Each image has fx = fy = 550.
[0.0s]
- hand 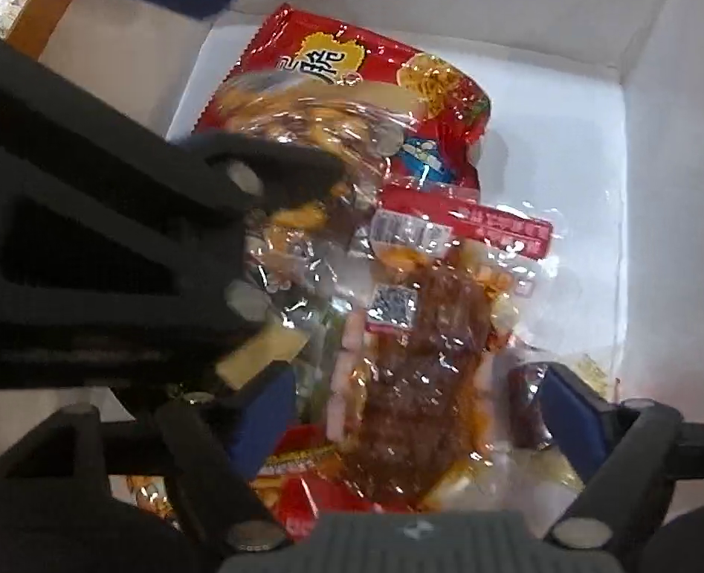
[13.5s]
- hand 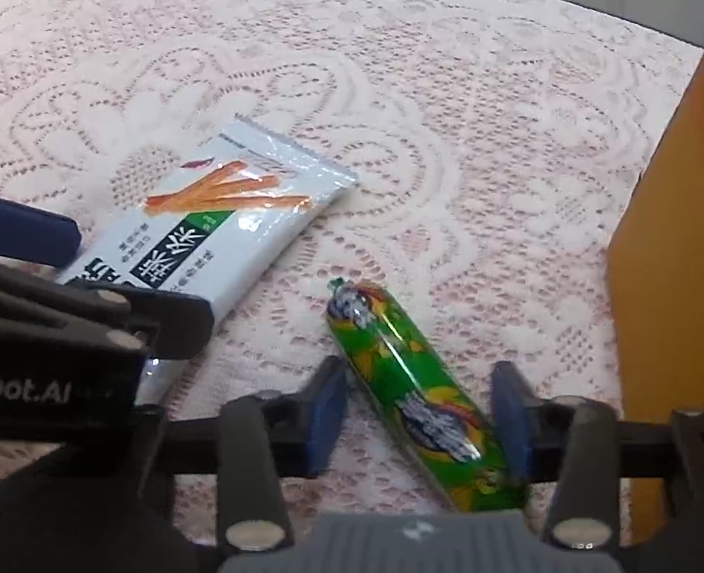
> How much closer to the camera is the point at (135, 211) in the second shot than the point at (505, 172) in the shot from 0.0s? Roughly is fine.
3 centimeters
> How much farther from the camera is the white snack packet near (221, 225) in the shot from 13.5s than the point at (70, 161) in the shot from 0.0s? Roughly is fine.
12 centimeters
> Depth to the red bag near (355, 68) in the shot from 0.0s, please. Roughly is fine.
approximately 21 centimeters
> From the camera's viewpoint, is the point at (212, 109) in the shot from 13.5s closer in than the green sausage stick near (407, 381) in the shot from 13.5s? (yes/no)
no
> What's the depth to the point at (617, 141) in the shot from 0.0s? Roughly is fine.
approximately 23 centimeters
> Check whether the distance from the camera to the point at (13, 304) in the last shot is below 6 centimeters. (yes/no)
no
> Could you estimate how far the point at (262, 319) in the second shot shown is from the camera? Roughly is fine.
approximately 19 centimeters
